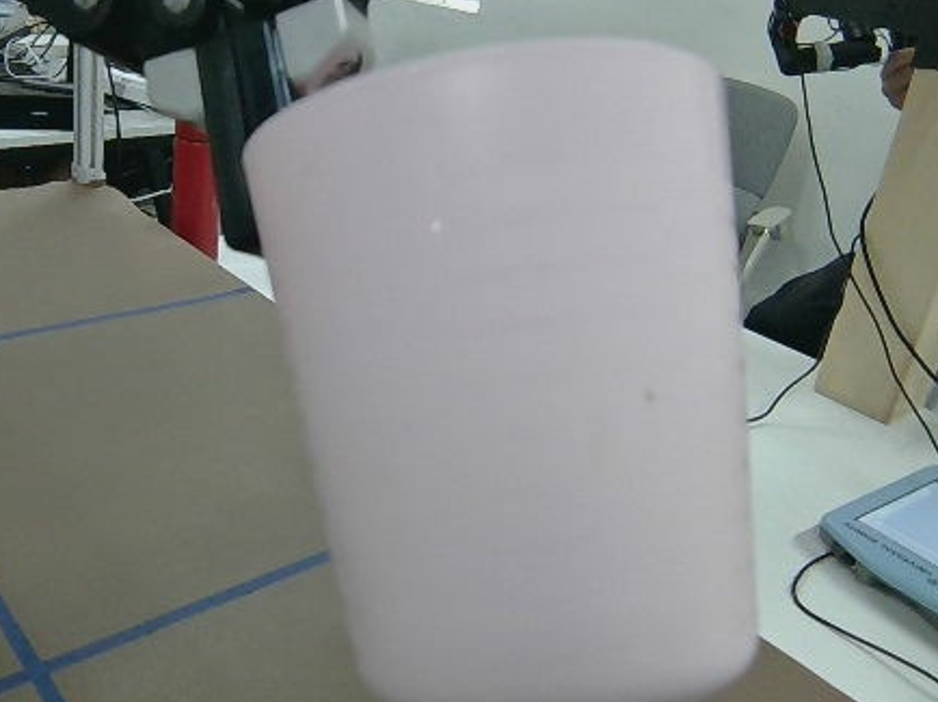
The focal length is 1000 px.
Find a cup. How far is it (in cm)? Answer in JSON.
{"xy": [496, 232], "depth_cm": 14.9}
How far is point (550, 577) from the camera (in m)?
0.152
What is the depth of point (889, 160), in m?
1.125
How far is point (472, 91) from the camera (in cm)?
14.7
